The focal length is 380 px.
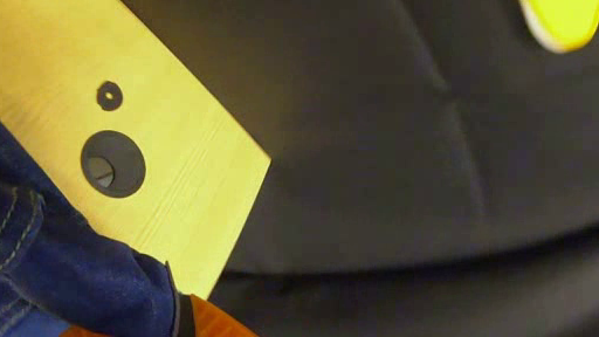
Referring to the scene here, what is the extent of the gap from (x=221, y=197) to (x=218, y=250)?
6.0 centimetres

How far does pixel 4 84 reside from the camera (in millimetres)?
191

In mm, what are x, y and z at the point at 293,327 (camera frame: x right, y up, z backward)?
(11, -269, -527)

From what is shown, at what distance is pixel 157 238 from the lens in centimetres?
28.5

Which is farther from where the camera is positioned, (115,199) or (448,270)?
(448,270)

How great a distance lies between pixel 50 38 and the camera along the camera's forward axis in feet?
0.745

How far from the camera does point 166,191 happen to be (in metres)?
0.301

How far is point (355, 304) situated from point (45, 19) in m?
0.533

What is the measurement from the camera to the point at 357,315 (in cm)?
49.1

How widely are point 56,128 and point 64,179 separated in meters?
0.044

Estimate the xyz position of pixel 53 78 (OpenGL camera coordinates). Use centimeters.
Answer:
(-17.9, 7.5, -22.5)

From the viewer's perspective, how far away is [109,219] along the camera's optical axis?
25.0 cm

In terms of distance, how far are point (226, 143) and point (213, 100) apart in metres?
0.053

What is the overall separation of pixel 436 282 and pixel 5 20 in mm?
568

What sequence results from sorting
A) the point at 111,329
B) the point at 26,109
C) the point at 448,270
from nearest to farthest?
the point at 111,329 → the point at 26,109 → the point at 448,270

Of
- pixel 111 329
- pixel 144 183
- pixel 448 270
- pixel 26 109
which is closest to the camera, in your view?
pixel 111 329

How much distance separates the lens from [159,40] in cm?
32.0

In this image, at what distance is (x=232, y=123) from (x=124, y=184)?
15.8cm

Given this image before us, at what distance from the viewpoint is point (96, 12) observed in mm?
268

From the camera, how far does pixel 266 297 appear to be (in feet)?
1.876

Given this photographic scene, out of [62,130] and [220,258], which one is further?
[220,258]

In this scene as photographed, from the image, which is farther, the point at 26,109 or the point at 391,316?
the point at 391,316

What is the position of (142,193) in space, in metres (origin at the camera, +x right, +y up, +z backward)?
(-0.124, -0.025, -0.279)
